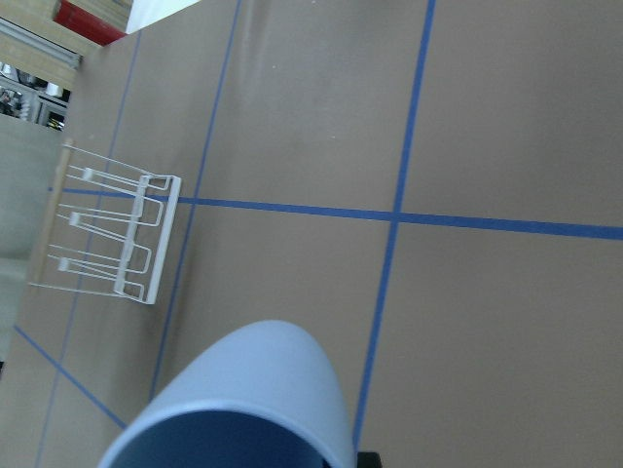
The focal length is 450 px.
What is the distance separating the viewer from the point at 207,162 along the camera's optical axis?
752 mm

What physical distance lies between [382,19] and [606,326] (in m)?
0.41

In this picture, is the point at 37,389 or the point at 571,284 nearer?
the point at 571,284

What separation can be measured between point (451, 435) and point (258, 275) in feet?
1.03

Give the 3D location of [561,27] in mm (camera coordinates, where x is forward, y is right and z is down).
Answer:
(399, 223, -183)

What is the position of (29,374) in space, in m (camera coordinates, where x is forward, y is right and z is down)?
(1.098, -0.692, 0.350)

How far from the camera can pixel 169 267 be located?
76.6cm

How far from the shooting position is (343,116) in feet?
1.84

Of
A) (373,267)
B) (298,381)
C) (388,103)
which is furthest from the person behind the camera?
(388,103)

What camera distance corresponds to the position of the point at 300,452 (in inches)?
6.91

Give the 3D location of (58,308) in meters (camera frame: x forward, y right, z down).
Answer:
(1.061, -0.598, 0.180)

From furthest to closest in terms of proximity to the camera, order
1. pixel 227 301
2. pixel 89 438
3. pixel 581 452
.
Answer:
pixel 89 438 > pixel 227 301 > pixel 581 452

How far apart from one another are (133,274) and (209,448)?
0.74 metres

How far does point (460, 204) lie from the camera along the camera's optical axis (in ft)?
1.41

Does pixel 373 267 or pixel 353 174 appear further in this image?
pixel 353 174

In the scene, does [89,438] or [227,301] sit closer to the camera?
[227,301]

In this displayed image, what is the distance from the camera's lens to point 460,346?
1.318ft

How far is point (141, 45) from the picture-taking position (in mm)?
1041

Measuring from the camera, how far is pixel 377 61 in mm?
541

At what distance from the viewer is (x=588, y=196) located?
1.173 feet

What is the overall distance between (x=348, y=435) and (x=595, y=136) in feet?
1.13
